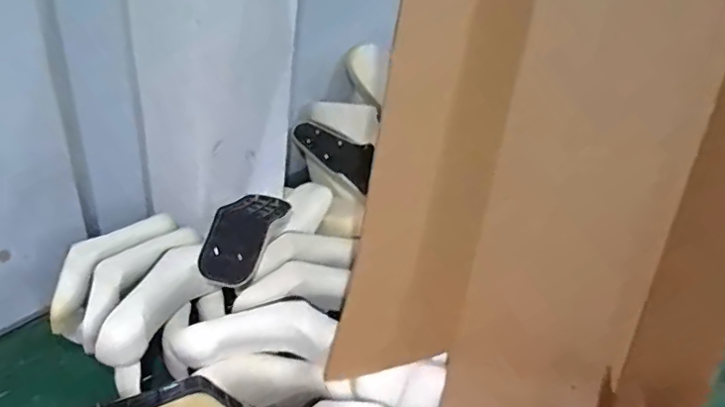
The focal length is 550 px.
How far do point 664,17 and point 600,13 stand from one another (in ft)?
0.541

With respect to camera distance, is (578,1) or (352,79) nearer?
(578,1)

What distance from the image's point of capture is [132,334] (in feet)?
4.396

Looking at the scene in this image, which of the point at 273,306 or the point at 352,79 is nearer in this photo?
the point at 273,306

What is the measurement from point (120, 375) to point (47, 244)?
47.3 cm

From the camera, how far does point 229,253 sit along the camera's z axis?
1486mm

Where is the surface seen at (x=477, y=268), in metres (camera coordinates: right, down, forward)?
(0.394, 0.234, 2.010)

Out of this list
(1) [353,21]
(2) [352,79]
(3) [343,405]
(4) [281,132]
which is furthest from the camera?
(2) [352,79]

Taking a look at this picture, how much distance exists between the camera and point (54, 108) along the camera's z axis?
132.0cm

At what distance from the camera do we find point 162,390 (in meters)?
1.292

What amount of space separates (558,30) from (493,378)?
1.132 metres

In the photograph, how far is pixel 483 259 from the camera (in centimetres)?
201.1

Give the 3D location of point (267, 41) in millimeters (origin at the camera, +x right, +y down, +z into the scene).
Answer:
(-283, -473, 1631)

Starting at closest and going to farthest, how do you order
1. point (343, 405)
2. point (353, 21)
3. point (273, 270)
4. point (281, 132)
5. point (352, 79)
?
1. point (343, 405)
2. point (273, 270)
3. point (281, 132)
4. point (353, 21)
5. point (352, 79)

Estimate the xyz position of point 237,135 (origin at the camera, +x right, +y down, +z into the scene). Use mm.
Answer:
(-397, -214, 1711)

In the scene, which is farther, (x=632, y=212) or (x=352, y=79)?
(x=352, y=79)

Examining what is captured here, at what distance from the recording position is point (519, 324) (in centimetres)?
193.1

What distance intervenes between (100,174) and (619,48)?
164.5 cm

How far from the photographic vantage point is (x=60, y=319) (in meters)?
1.391

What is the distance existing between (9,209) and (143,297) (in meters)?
0.459

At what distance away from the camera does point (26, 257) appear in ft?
4.852

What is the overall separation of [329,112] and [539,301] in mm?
1065

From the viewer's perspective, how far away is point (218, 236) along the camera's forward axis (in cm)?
151.4
